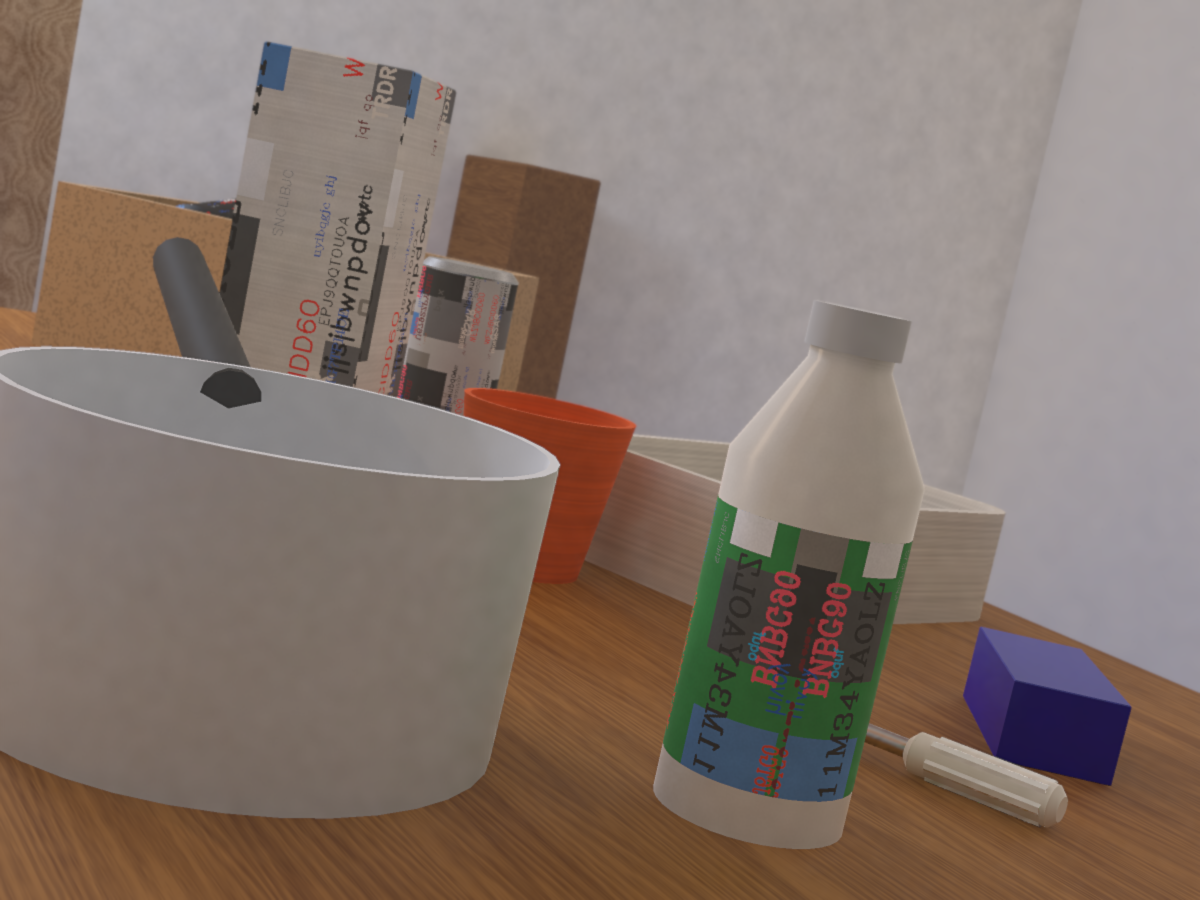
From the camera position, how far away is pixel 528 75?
3.313 meters

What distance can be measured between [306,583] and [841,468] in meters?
0.157

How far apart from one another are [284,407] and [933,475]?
357.0 centimetres

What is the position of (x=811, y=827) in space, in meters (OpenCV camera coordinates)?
(0.063, 0.113, 0.489)

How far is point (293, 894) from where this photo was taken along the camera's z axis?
0.386m

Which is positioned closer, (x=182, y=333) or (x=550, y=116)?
(x=182, y=333)

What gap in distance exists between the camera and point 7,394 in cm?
43.3

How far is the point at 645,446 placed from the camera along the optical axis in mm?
902

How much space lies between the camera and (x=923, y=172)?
3.810 meters

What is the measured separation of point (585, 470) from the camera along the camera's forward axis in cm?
75.7

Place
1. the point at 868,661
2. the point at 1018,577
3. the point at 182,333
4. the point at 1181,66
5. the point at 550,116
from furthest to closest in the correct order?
the point at 1018,577 > the point at 1181,66 > the point at 550,116 > the point at 182,333 > the point at 868,661

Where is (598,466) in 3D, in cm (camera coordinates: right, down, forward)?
(-0.1, 0.8, 76.1)

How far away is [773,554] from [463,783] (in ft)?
0.367

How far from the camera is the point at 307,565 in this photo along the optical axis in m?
0.417

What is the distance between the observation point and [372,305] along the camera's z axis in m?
0.727

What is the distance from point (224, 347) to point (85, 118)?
8.365ft

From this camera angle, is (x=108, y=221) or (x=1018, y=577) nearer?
(x=108, y=221)
